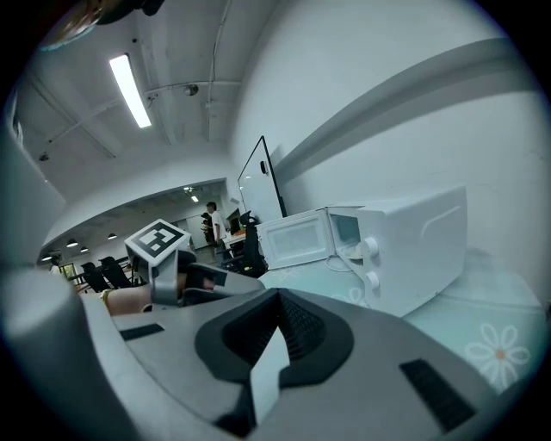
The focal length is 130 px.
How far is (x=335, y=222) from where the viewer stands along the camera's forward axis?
1.978 feet

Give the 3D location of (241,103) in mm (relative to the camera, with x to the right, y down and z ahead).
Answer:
(-556, -1834, 1588)

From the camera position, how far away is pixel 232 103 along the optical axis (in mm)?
1838

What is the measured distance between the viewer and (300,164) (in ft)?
3.913

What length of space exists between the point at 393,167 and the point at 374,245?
664 millimetres

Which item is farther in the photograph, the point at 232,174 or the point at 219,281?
the point at 232,174

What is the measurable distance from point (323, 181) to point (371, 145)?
1.526ft

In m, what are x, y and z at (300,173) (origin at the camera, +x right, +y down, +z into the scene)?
(0.232, -0.469, 1.223)

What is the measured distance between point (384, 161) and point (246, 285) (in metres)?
0.884

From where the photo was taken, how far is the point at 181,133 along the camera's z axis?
87.84 inches

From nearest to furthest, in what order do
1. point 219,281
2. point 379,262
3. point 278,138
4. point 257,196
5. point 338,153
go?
1. point 219,281
2. point 379,262
3. point 338,153
4. point 278,138
5. point 257,196

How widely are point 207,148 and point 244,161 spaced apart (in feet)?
4.933

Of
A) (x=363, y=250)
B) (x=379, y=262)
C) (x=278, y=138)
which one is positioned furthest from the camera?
(x=278, y=138)

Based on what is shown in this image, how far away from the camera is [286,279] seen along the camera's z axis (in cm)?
57.4

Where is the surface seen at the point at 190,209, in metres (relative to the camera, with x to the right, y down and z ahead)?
(-3.251, -0.440, 4.374)

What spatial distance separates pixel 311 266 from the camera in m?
0.627

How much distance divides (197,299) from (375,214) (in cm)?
29.5

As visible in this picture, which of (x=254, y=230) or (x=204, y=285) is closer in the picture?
(x=204, y=285)

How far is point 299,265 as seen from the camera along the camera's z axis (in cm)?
67.7

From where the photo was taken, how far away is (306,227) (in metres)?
0.644

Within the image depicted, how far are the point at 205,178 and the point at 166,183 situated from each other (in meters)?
0.889

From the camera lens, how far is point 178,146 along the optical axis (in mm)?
2420

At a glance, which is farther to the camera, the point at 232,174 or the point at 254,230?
the point at 232,174
